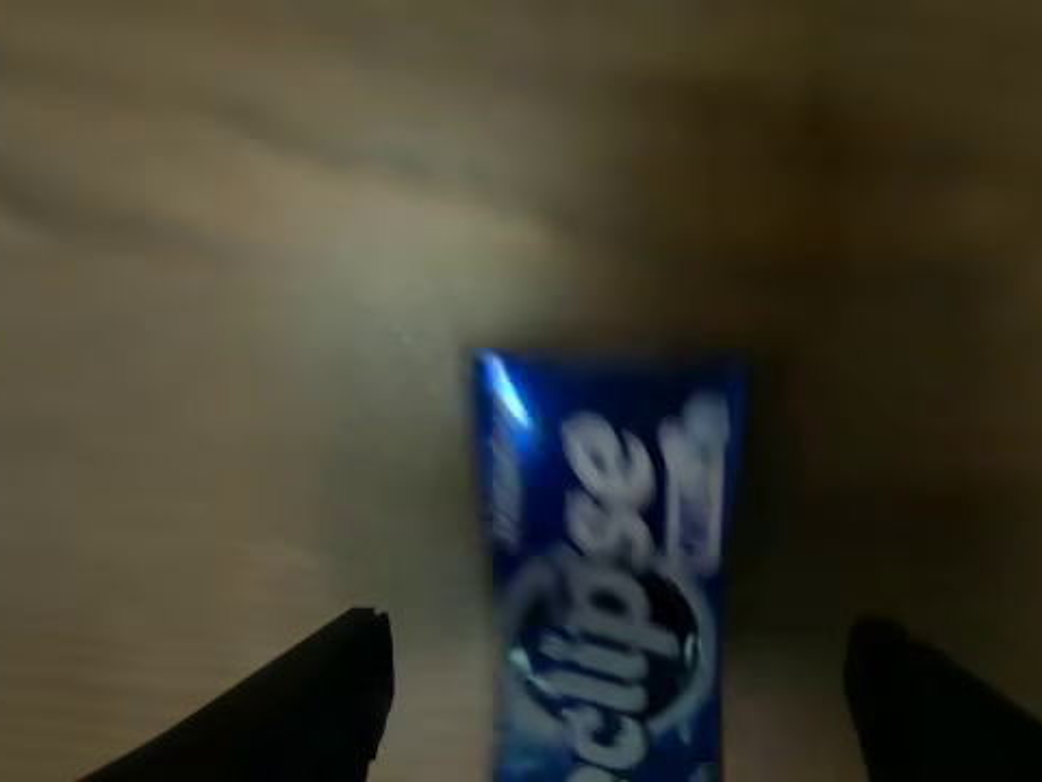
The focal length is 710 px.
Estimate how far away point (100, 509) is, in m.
0.123
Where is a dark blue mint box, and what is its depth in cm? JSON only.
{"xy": [611, 435], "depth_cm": 9.3}
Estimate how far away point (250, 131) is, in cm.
11.0
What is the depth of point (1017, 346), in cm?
11.4
